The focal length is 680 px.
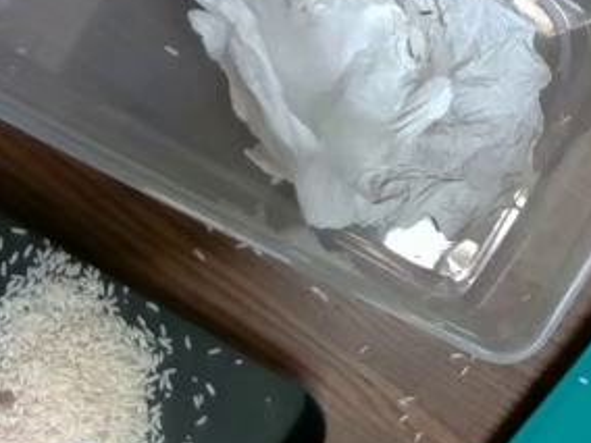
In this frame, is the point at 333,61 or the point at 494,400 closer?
the point at 333,61

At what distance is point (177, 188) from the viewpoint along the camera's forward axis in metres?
0.269

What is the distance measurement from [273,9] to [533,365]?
0.228m

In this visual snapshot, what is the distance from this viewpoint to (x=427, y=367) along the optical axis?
35.9 cm

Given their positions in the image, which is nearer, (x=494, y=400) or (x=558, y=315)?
(x=558, y=315)

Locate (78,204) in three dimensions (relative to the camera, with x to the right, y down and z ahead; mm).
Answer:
(-102, -8, 355)

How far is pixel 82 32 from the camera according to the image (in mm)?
342

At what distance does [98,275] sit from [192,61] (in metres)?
0.113

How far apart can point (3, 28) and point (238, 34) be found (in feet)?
0.392

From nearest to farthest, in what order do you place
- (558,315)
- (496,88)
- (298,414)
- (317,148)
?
(558,315) → (317,148) → (496,88) → (298,414)

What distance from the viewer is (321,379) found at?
361 mm

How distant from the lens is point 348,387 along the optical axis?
361mm

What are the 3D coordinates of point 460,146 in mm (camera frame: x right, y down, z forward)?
(81, -37, 323)

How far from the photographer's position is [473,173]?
0.328 meters

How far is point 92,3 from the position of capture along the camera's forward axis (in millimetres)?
340

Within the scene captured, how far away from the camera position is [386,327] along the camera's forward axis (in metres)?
0.357

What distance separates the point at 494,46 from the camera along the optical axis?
32.1cm

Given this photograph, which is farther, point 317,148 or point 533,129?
point 533,129

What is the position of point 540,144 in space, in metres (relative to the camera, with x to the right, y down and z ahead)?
(0.124, -0.040, 0.331)

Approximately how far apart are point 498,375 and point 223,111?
20.0 centimetres

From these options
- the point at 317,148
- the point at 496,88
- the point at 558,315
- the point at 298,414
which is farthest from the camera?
the point at 298,414

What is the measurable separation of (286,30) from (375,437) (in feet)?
0.703

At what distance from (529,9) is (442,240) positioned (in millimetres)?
124
